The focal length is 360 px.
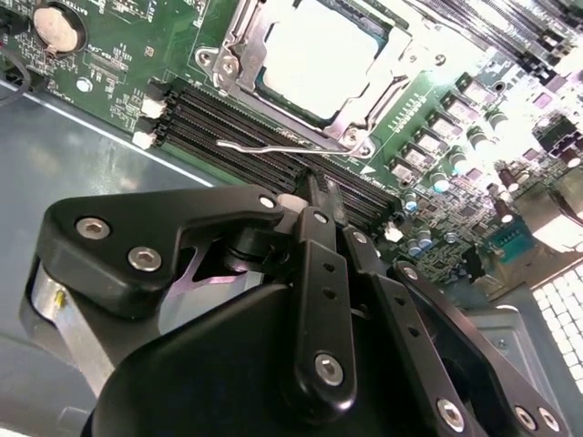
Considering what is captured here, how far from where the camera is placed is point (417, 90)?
17.4cm

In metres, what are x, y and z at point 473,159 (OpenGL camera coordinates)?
(0.098, 0.030, -0.193)

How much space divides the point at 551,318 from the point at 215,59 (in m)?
0.216

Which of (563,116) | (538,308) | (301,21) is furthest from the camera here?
(538,308)

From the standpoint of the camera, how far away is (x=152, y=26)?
0.554 ft

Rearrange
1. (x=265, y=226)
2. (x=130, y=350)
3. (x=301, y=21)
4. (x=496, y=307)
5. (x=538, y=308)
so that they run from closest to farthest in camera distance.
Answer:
(x=130, y=350) < (x=265, y=226) < (x=301, y=21) < (x=538, y=308) < (x=496, y=307)

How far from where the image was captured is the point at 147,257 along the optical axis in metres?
0.074

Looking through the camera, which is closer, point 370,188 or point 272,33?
point 272,33

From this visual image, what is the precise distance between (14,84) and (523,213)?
284 mm

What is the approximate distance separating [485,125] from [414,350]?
0.145 m

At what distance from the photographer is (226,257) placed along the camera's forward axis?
0.367ft

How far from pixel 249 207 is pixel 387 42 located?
10.1 centimetres

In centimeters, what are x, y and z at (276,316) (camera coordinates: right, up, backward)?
(-0.3, -2.3, -8.2)

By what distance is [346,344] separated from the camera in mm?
72

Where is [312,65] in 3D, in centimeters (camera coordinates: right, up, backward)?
(1.0, 6.8, -16.4)

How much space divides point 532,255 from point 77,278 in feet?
0.757

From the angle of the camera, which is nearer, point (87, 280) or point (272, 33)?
point (87, 280)

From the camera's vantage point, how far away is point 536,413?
83 millimetres

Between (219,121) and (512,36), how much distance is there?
142mm

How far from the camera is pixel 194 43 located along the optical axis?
17.1cm

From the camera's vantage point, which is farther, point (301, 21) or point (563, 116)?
point (563, 116)

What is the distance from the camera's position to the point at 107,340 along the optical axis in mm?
66

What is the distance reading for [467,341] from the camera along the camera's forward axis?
10.0cm
